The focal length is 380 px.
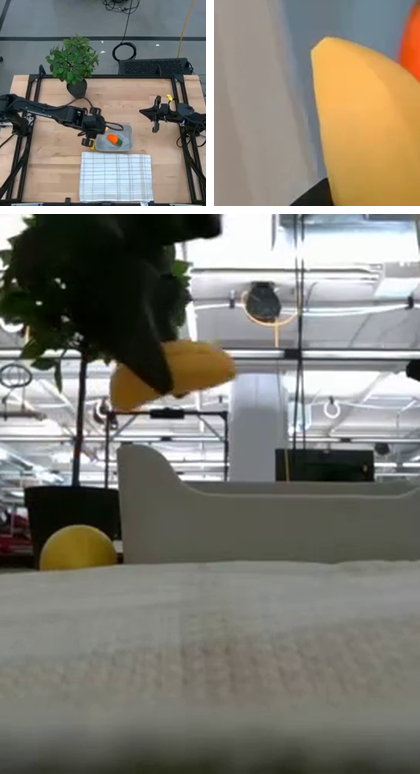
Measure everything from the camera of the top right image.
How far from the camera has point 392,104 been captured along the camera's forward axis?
0.079 metres

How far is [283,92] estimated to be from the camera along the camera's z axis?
0.272 m

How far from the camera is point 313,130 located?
258 millimetres

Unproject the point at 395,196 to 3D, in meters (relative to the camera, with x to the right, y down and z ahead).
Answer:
(0.016, 0.019, 0.075)

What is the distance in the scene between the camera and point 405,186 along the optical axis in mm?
74

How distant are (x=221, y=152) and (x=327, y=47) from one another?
0.692 ft

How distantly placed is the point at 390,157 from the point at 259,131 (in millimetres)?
207

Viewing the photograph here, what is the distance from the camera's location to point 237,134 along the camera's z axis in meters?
0.282

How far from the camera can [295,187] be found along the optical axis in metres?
0.259

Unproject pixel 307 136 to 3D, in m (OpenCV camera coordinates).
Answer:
(-0.006, 0.023, 0.261)

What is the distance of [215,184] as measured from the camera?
11.18 inches

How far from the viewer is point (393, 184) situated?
0.247 ft

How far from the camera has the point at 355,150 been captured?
8.1 centimetres

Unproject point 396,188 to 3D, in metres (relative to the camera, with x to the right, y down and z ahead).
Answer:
(0.016, 0.017, 0.075)

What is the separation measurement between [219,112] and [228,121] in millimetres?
11

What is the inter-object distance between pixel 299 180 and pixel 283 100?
2.22 inches
